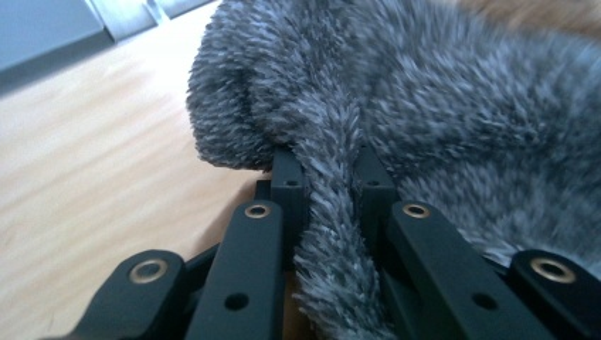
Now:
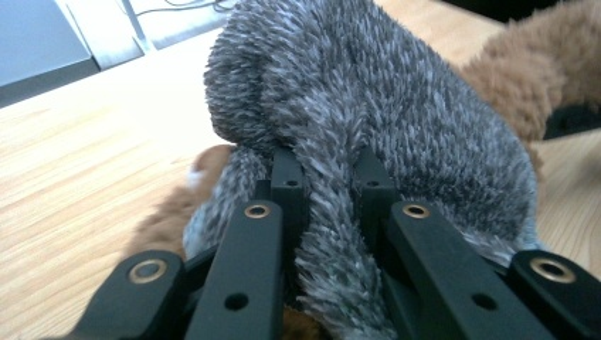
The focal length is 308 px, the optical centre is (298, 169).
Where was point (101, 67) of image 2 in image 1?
[114, 38]
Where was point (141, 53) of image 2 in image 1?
[153, 22]
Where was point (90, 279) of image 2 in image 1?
[114, 268]
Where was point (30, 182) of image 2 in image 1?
[50, 168]
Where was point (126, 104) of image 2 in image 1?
[138, 83]
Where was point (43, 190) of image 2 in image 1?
[63, 177]
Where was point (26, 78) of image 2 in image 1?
[43, 54]
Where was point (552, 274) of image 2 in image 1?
on the gripper
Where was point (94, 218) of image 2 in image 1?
[114, 205]
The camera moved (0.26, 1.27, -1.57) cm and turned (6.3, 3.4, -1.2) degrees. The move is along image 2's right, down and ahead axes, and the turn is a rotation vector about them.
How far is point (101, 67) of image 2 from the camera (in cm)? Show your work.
Same point in image 1: (114, 38)
Lens distortion: small
With the camera's turn undone = (114, 38) rotated by (-6.3, -3.4, 1.2) degrees = (99, 68)
Disparity in x = 99 - 101 = -2 px, too small to triangulate
Estimated depth ~ 152.0 cm
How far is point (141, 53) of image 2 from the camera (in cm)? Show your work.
Same point in image 1: (153, 22)
Lens distortion: small
With the camera's turn undone = (153, 22) rotated by (-6.3, -3.4, 1.2) degrees = (140, 55)
Disparity in y = 55 - 53 = 2 px, too small to triangulate
Estimated depth ~ 157.7 cm
